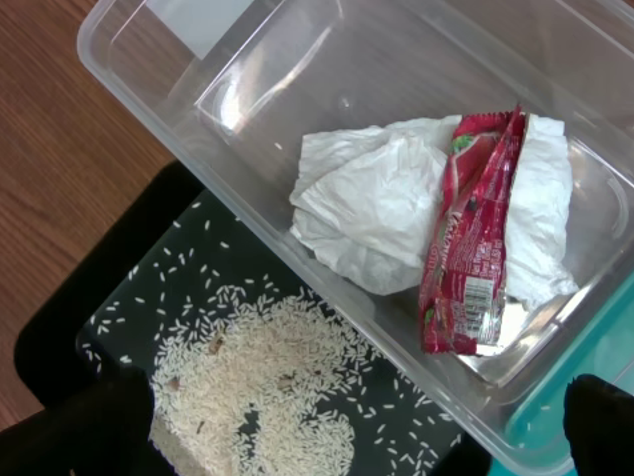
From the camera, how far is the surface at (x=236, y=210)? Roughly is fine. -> 21 centimetres
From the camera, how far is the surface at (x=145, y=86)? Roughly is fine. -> 29 centimetres
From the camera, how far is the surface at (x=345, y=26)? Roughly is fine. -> 31 centimetres
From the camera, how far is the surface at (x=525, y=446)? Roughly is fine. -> 26 centimetres
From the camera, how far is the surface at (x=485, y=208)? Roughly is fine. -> 22 centimetres
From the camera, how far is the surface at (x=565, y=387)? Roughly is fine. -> 26 centimetres
